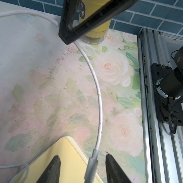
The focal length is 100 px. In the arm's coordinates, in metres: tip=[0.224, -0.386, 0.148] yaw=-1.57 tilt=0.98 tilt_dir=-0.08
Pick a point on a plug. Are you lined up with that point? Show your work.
Plug: pixel (91, 166)
Where the gripper would land if it went straight down: (76, 157)
Gap right in the picture: about 0.008 m
Gap up in the picture: about -0.007 m
Picture right, in the arm's axes = (cos(yaw), sin(yaw)) = (cos(-1.57), sin(-1.57)) = (0.001, -1.000)
Picture up, in the arm's axes = (-sin(yaw), cos(yaw)) = (1.000, 0.001)
Move = gap right * picture right + gap up * picture up = 0.008 * (0.001, -1.000) + (-0.007) * (1.000, 0.001) = (-0.007, -0.008) m
New position = tip + move = (0.224, -0.386) + (-0.007, -0.008) = (0.217, -0.394) m
Length of the move = sqrt((-0.007)^2 + (-0.008)^2) = 0.011 m
Lined up (within 0.02 m)? 0.011 < 0.02, so yes
